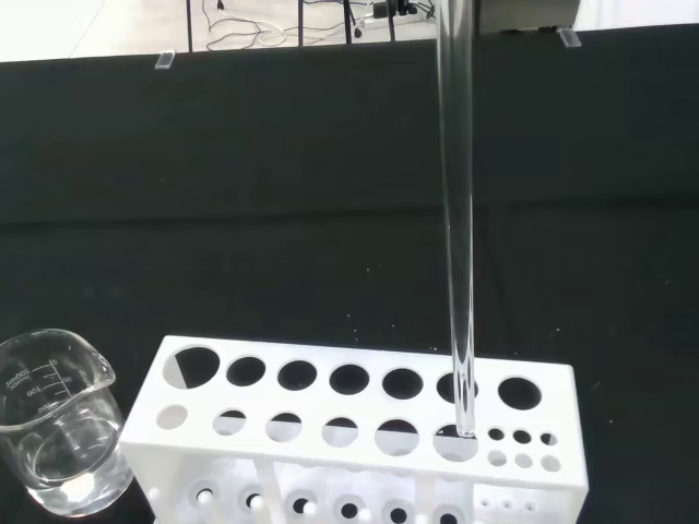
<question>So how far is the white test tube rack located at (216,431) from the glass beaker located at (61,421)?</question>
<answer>Approximately 10.3 cm.</answer>
